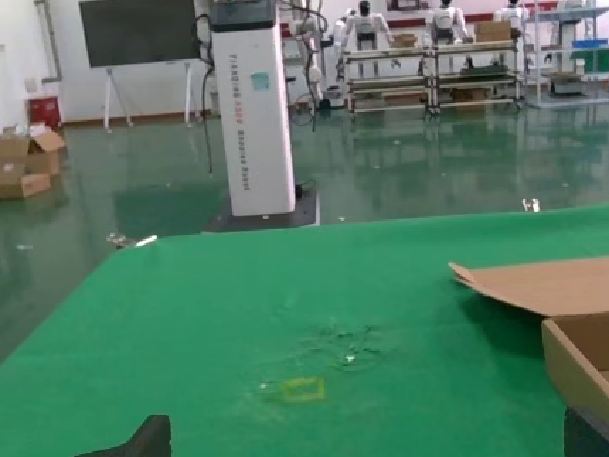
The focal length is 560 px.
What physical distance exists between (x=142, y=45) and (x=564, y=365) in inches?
262.33

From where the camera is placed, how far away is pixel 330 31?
250.10 inches

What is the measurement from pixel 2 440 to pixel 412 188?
10.740 ft

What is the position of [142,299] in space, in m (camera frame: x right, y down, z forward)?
(-0.208, 0.090, 0.729)

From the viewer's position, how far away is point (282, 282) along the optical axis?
0.743 m

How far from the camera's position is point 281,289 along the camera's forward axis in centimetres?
72.2

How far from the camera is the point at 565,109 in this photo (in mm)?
5306

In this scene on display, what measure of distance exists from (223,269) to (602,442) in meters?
0.669

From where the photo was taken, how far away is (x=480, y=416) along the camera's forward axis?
470 mm

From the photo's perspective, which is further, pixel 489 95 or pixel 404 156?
pixel 489 95

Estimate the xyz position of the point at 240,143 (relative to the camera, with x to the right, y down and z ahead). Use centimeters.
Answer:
(-33.0, -44.0, 286.3)

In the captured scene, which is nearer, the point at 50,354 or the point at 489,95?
the point at 50,354

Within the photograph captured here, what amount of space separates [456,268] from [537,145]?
402.9cm

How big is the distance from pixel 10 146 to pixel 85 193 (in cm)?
97.1

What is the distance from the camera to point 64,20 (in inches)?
265.49

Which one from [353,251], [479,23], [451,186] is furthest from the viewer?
[479,23]

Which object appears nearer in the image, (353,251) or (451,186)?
(353,251)

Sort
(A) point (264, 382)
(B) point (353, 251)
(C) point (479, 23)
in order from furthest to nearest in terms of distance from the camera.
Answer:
1. (C) point (479, 23)
2. (B) point (353, 251)
3. (A) point (264, 382)

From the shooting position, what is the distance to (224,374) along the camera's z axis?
1.862ft

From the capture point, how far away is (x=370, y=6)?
639.4 centimetres

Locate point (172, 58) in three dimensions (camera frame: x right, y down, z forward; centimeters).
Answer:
(-154.3, -198.5, 640.8)

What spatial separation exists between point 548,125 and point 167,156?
3.462m

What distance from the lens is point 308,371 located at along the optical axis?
0.555 m
